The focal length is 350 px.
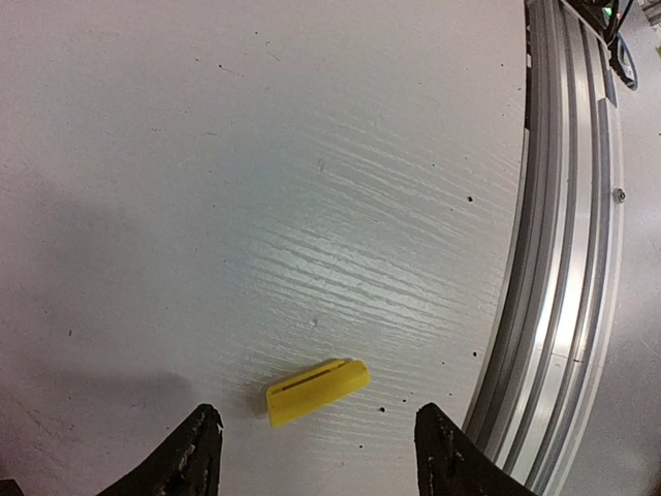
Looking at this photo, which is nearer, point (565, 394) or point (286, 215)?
point (286, 215)

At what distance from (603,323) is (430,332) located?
0.466 feet

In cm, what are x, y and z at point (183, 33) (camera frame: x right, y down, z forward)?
(-5.9, -8.9, 12.5)

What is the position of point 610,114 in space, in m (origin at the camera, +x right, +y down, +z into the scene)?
(0.233, -0.103, 0.204)

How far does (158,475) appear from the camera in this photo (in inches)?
2.20

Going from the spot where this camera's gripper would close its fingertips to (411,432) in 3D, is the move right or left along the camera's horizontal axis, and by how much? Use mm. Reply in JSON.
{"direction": "right", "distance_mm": 41}

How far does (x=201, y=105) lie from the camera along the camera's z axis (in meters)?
0.13

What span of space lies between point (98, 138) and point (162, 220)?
43 millimetres

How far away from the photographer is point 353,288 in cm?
13.9

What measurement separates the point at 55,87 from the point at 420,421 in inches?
7.18

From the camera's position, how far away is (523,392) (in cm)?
15.4

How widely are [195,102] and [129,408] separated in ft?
0.40

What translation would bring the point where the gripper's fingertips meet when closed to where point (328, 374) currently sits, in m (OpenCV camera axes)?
(0.002, -0.001, 0.035)

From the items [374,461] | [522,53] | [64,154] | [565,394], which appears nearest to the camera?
[64,154]

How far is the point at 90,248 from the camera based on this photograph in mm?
110

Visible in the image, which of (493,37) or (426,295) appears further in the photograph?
(493,37)

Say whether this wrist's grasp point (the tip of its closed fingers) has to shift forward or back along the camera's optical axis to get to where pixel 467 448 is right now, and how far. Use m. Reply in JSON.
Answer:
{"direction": "back", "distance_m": 0.027}

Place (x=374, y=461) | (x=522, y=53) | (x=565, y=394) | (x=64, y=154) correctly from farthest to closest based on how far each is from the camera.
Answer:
(x=522, y=53)
(x=565, y=394)
(x=374, y=461)
(x=64, y=154)

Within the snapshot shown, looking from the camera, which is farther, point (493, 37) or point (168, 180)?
point (493, 37)

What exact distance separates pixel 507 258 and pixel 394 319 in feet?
0.25

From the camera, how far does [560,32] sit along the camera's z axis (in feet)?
0.66

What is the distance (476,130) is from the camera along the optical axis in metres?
0.17

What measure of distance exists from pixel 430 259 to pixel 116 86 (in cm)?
15.3

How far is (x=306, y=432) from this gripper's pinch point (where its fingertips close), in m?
0.04

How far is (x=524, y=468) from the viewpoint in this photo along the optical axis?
0.15m

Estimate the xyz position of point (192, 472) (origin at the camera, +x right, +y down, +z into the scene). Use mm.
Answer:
(-32, 57, 70)

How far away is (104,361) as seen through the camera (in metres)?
0.11
